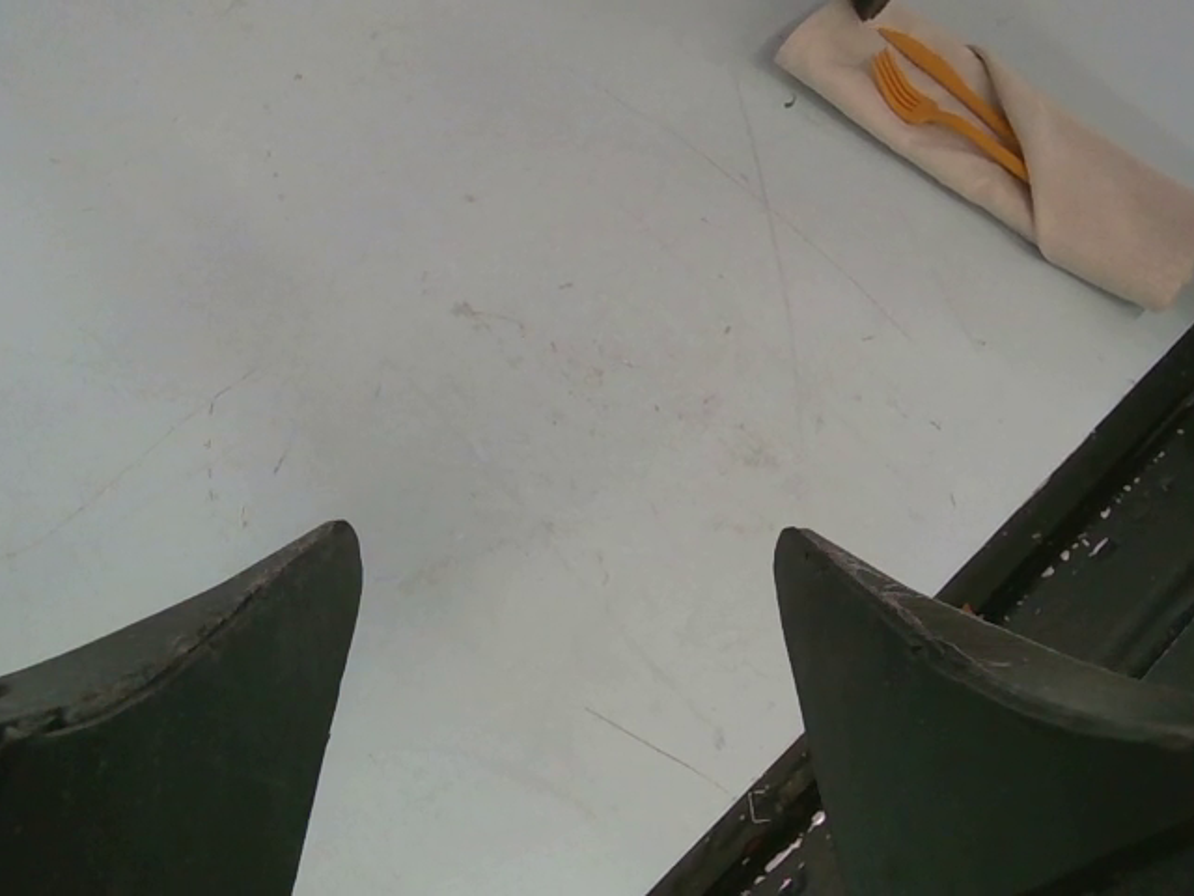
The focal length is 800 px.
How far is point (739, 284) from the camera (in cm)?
43.9
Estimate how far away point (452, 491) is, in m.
0.395
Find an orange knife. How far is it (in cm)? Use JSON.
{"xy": [903, 42], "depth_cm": 47.4}
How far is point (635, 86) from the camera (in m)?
0.481
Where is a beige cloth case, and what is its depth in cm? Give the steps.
Position in the image: (1110, 219)
Edge pixels: (963, 196), (1034, 90)
Apparent size = sqrt((1034 - 963)^2 + (196 - 90)^2) = 128 px
True size: about 7.5 cm
Depth = focal length * true size / apparent size = 800 * 7.5 / 128 = 46.9 cm
